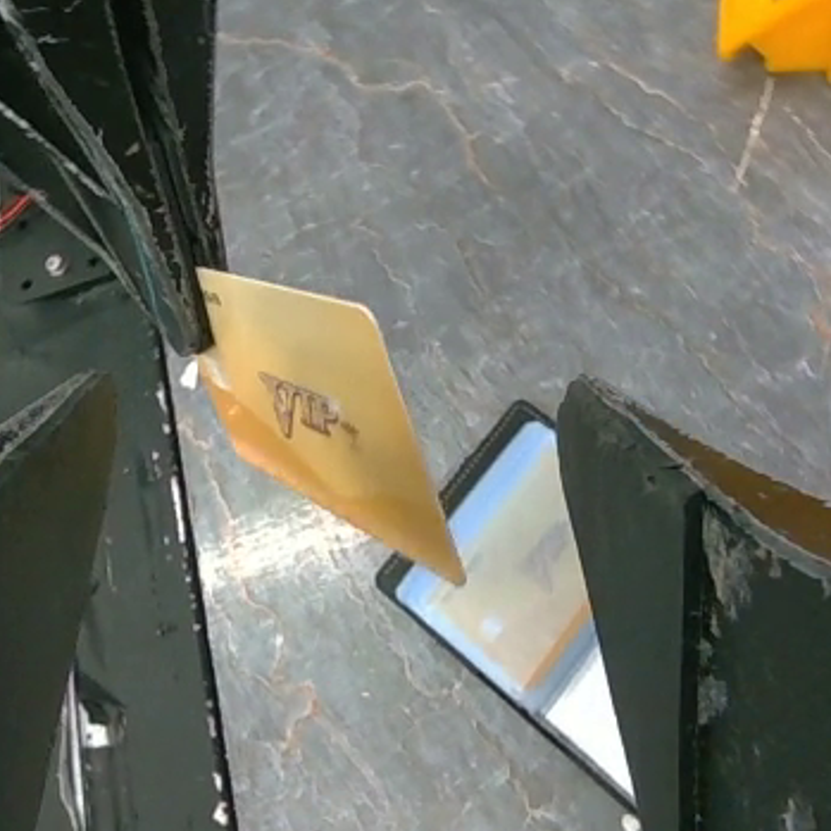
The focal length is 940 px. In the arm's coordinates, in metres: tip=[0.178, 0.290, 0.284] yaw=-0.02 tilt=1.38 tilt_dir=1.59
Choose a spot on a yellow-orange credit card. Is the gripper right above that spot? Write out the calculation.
Yellow-orange credit card: pixel (294, 370)
Spot straight below the gripper: (345, 414)
Gap right in the image ~ -0.011 m
Gap up in the image ~ 0.012 m
Image right, in the arm's axes = (cos(yaw), sin(yaw)) = (cos(-0.02), sin(-0.02)) = (1.000, -0.020)
Image up, in the arm's axes = (-sin(yaw), cos(yaw)) = (0.020, 1.000)
Move = gap right * image right + gap up * image up = -0.011 * (1.000, -0.020) + 0.012 * (0.020, 1.000) = (-0.011, 0.012) m
New position = tip + move = (0.178, 0.290) + (-0.011, 0.012) = (0.167, 0.302) m
Distance to move = sqrt((-0.011)**2 + 0.012**2) = 0.016 m
Lined up (within 0.02 m)? 0.016 < 0.02, so yes
